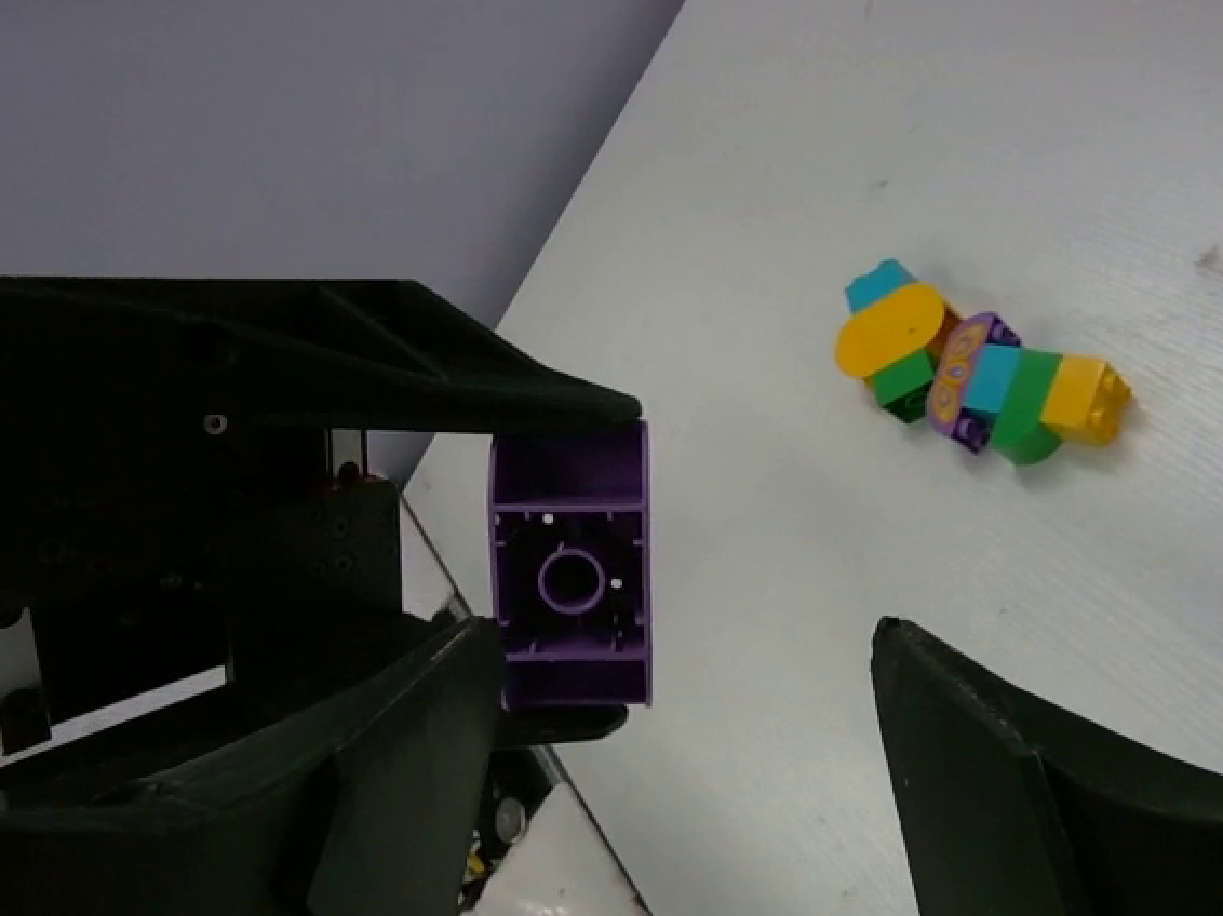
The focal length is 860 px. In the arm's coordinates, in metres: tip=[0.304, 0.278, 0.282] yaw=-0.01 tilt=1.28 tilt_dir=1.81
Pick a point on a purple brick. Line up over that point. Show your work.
Purple brick: at (573, 567)
Where the gripper would land: (1119, 731)
Gap right in the image ≈ -0.029 m
Gap up in the image ≈ 0.017 m
Image right, in the arm's axes = (cos(yaw), sin(yaw)) = (cos(-0.01), sin(-0.01)) = (1.000, -0.010)
Image up, in the arm's axes = (-sin(yaw), cos(yaw)) = (0.010, 1.000)
Move = gap right · image right + gap up · image up = -0.029 · (1.000, -0.010) + 0.017 · (0.010, 1.000) = (-0.029, 0.017) m
Goal = tip + move = (0.304, 0.278) + (-0.029, 0.017) = (0.275, 0.295) m
Length of the move = √((-0.029)² + 0.017²) = 0.034 m
Lined up before moving (within 0.02 m)? 0.034 ≥ 0.02, so no
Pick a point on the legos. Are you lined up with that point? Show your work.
Legos: at (977, 379)
Where the gripper would land: (1119, 731)
Gap right in the image ≈ -0.029 m
Gap up in the image ≈ 0.160 m
Image right, in the arm's axes = (cos(yaw), sin(yaw)) = (cos(-0.01), sin(-0.01)) = (1.000, -0.010)
Image up, in the arm's axes = (-sin(yaw), cos(yaw)) = (0.010, 1.000)
Move = gap right · image right + gap up · image up = -0.029 · (1.000, -0.010) + 0.160 · (0.010, 1.000) = (-0.027, 0.160) m
Goal = tip + move = (0.304, 0.278) + (-0.027, 0.160) = (0.277, 0.438) m
Length of the move = √((-0.027)² + 0.160²) = 0.162 m
Lined up (within 0.02 m)? 0.162 ≥ 0.02, so no
